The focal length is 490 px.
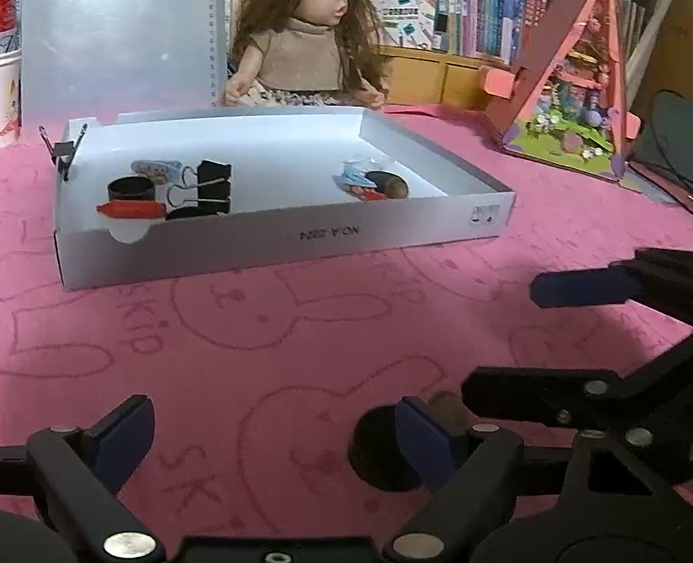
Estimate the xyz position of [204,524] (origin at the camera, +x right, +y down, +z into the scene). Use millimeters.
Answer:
(-43, 77, 137)

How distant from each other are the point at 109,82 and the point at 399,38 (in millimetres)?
389

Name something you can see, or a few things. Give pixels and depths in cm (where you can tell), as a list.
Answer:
- black binder clip (208, 186): 29.5 cm
- black ring (130, 189)
- white cardboard tray (281, 242): 26.1 cm

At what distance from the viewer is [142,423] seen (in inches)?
4.72

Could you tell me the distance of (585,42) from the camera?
0.49 meters

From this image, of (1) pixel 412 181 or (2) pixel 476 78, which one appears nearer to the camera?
(1) pixel 412 181

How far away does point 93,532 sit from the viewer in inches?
2.22

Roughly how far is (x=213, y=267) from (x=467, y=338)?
13.5 cm

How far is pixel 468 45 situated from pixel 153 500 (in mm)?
737

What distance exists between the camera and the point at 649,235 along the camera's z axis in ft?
1.41

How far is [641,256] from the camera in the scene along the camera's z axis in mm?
219

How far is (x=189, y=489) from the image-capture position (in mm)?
146

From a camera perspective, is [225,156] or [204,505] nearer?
[204,505]

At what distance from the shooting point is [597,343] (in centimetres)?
25.9

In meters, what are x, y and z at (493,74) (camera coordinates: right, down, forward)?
(0.186, -0.249, 0.547)

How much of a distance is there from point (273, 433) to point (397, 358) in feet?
0.23

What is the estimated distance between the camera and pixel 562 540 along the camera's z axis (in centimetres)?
5.9

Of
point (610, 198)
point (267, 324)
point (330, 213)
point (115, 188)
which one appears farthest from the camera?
point (610, 198)
